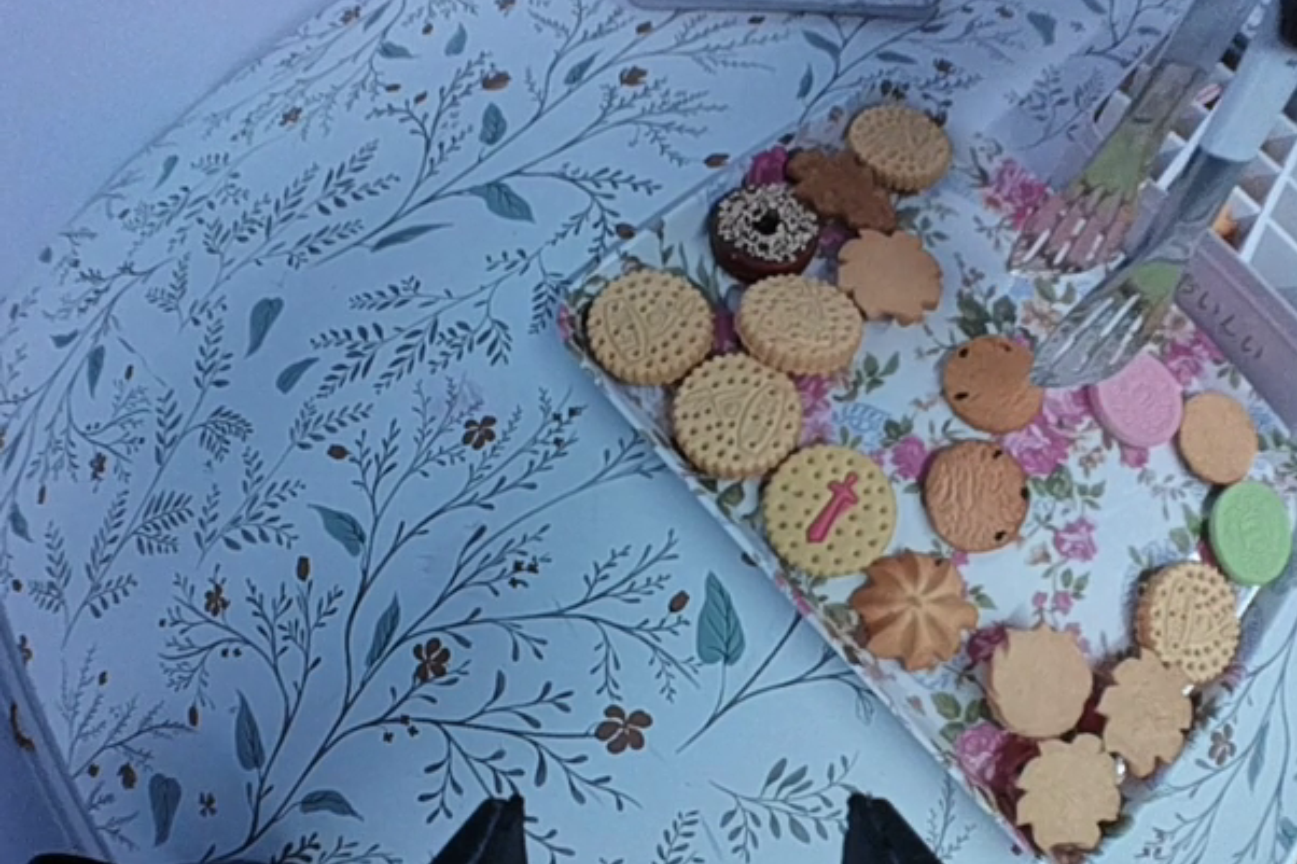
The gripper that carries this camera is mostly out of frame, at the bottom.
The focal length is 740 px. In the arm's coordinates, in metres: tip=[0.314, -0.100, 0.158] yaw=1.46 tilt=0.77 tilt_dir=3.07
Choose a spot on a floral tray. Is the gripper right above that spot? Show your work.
Floral tray: at (1071, 533)
Spot straight below the gripper: (705, 754)
Error right in the picture ≈ 0.142 m
Error up in the picture ≈ 0.074 m
Picture right, in the arm's axes = (cos(yaw), sin(yaw)) = (cos(1.46), sin(1.46)) = (0.111, 0.994)
Picture up, in the arm's axes = (-sin(yaw), cos(yaw)) = (-0.994, 0.111)
Move = error right × picture right + error up × picture up = 0.142 × (0.111, 0.994) + 0.074 × (-0.994, 0.111) = (-0.058, 0.149) m
New position = tip + move = (0.314, -0.100) + (-0.058, 0.149) = (0.256, 0.049) m
Length of the move = √((-0.058)² + 0.149²) = 0.160 m
Lined up (within 0.02 m)? 0.160 ≥ 0.02, so no
